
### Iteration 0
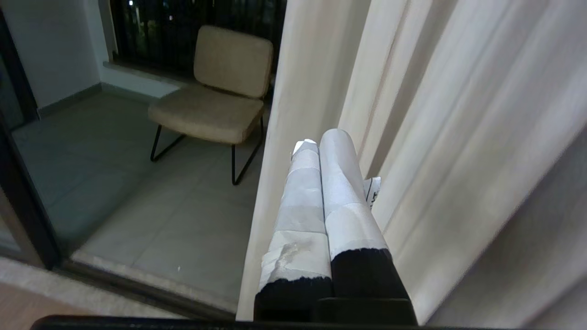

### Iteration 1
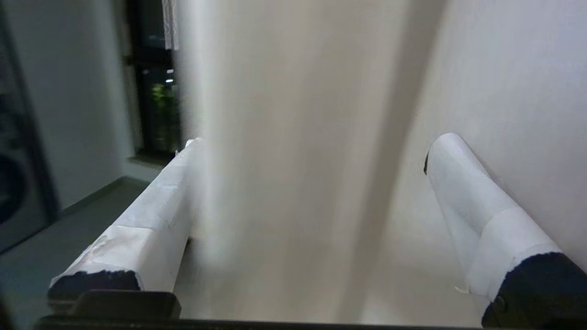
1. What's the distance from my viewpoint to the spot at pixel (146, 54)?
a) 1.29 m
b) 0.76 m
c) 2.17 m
c) 2.17 m
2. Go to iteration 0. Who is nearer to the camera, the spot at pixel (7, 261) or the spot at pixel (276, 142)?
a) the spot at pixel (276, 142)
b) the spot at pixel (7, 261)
a) the spot at pixel (276, 142)
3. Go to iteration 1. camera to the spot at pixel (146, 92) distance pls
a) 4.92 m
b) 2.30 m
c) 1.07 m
b) 2.30 m
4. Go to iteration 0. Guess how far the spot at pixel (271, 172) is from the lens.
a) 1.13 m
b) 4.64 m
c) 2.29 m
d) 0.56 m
d) 0.56 m
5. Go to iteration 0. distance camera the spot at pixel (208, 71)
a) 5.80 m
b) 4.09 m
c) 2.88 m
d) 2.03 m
d) 2.03 m
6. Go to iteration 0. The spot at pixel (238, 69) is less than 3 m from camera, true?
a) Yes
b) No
a) Yes
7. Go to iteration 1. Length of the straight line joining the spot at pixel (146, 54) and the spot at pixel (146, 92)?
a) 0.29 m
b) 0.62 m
a) 0.29 m
